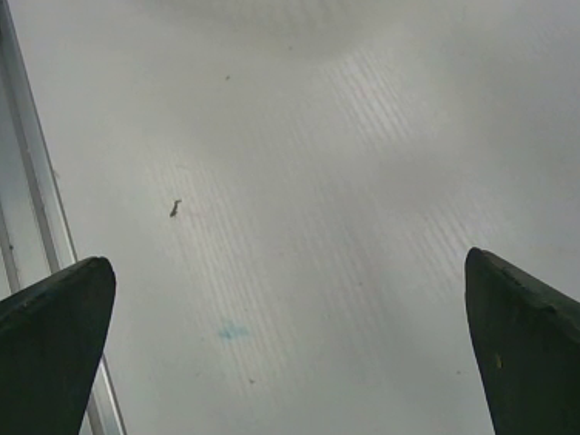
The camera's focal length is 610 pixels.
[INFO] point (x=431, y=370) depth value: 317 mm
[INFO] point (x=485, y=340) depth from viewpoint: 133 mm
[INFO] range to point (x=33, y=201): 411 mm
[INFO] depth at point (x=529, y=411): 107 mm
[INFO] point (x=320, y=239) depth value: 352 mm
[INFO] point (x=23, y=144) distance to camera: 427 mm
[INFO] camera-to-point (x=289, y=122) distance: 379 mm
